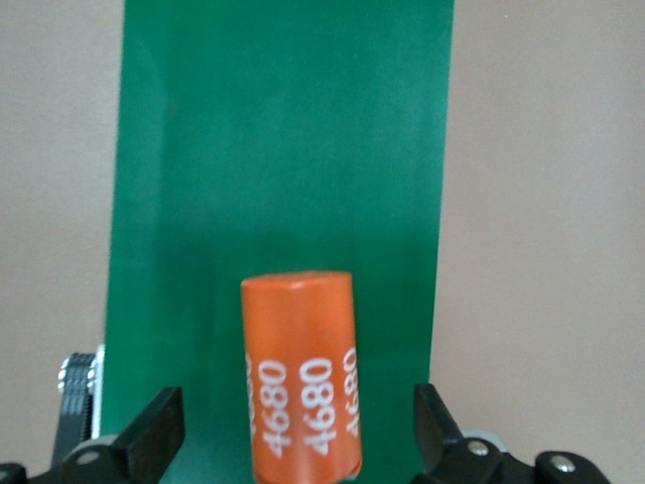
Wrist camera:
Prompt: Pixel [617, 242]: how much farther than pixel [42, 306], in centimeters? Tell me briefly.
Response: Roughly 8.1 centimeters farther from the camera.

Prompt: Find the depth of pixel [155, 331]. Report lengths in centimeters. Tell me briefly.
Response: 16.7 centimeters.

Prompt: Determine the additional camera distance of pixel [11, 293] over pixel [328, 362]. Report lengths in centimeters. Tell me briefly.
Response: Just about 8.0 centimeters.

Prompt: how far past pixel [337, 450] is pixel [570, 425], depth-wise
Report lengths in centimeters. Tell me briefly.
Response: Roughly 15.9 centimeters farther from the camera.

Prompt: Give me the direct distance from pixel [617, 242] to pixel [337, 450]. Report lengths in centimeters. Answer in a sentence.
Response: They're about 28.9 centimeters apart.

